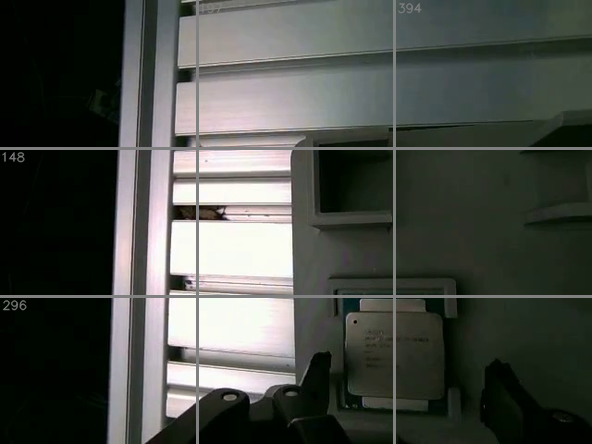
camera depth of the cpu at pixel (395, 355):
15 cm.
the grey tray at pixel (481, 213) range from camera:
16 cm.
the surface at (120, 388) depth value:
21 cm.
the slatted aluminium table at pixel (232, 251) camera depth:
20 cm.
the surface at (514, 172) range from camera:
16 cm.
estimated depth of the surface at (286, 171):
19 cm.
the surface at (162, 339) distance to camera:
20 cm.
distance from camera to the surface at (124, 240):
21 cm.
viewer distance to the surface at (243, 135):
20 cm.
